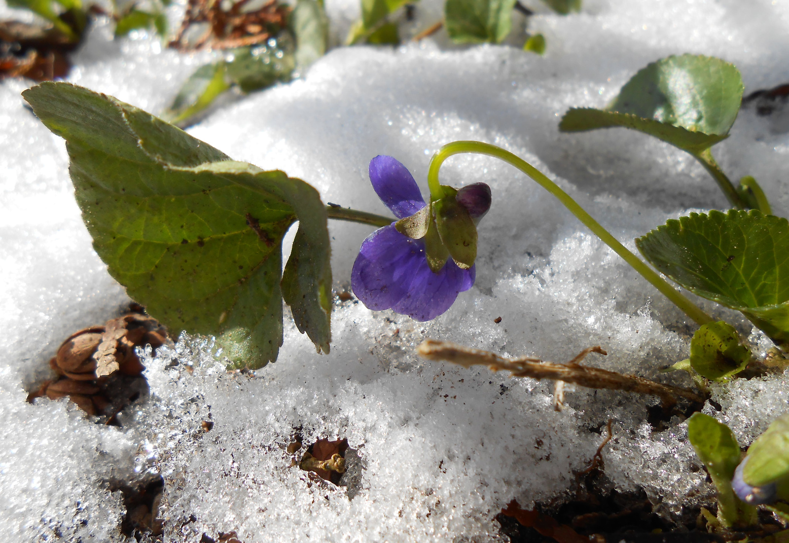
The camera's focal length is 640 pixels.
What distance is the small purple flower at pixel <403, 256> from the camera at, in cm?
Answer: 6.7 centimeters
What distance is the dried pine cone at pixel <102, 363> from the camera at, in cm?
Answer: 7.8 centimeters
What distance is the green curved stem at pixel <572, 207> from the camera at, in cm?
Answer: 7.1 centimeters
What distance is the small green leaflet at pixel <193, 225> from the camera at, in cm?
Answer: 6.8 centimeters
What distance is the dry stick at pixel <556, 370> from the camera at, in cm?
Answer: 6.0 centimeters
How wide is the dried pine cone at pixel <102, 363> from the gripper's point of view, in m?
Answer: 0.011 meters
